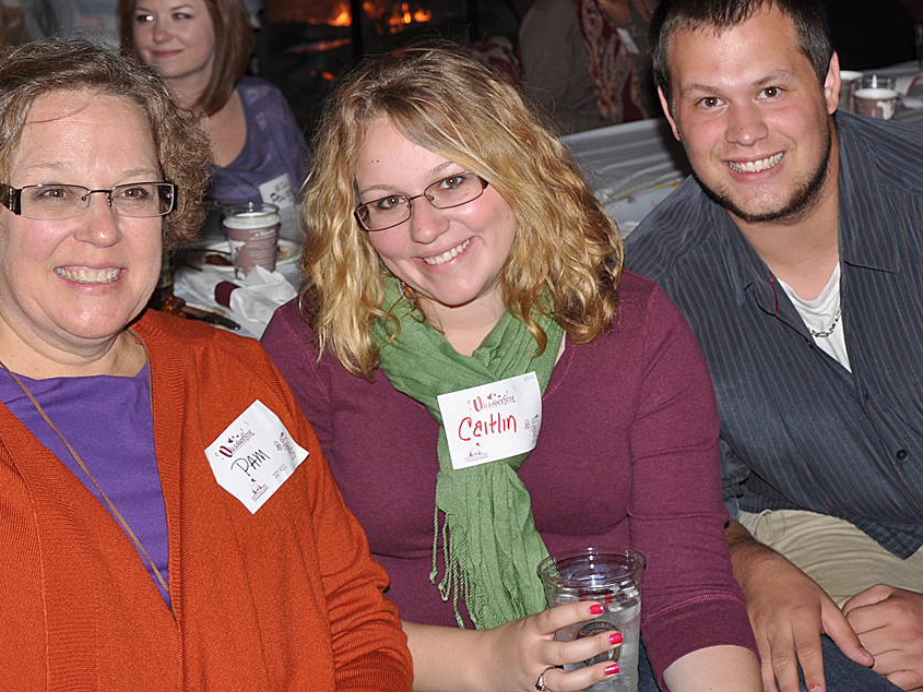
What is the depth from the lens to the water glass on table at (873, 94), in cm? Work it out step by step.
Edge pixels: (875, 74), (875, 117)
Real size across the line of sight ≈ 12.0 cm
Size in pixels = 117 - 74 = 43 px
Focal length ≈ 1130 px
Distance from the camera = focal length * real size / size in pixels = 1130 * 12.0 / 43 = 315.3 cm
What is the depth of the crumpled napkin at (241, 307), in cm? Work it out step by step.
Edge pixels: (179, 267), (265, 327)
Real size across the line of sight ≈ 21.8 cm
Size in pixels = sqrt((265 - 179)^2 + (327 - 267)^2) = 105 px
Distance from the camera = focal length * real size / size in pixels = 1130 * 21.8 / 105 = 234.6 cm
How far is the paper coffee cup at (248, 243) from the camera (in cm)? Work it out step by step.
Edge pixels: (245, 203), (245, 275)
Real size across the line of sight ≈ 15.4 cm
Size in pixels = 275 - 203 = 72 px
Distance from the camera = focal length * real size / size in pixels = 1130 * 15.4 / 72 = 241.7 cm
